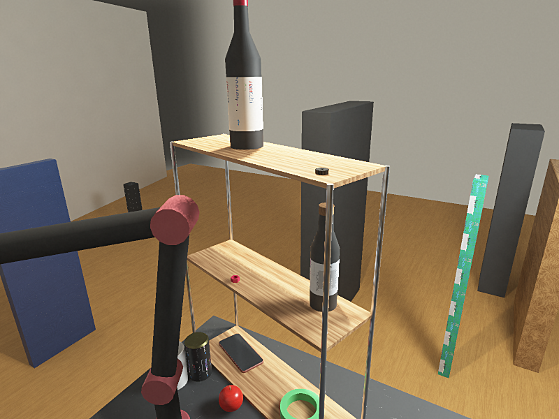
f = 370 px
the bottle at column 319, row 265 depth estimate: 74.3 centimetres.
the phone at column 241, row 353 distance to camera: 110.2 centimetres.
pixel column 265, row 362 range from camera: 107.7 centimetres.
